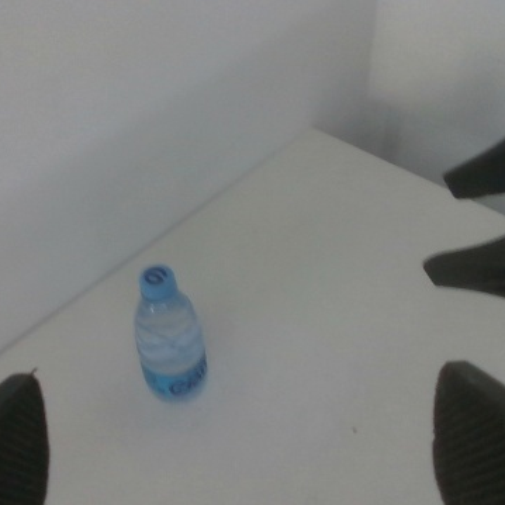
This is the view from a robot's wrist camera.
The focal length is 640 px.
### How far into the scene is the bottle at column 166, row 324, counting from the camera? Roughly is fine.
56cm

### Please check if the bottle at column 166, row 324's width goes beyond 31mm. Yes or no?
yes

